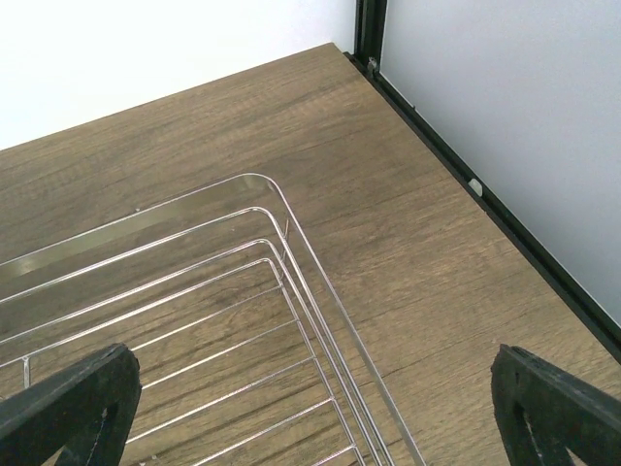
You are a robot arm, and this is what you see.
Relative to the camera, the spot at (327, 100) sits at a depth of 44.9 centimetres.
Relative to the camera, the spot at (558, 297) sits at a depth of 30.2 centimetres.
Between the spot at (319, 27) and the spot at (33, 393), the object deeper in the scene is the spot at (319, 27).
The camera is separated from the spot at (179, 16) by 41.2 centimetres.
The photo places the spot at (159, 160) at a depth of 41.4 centimetres.
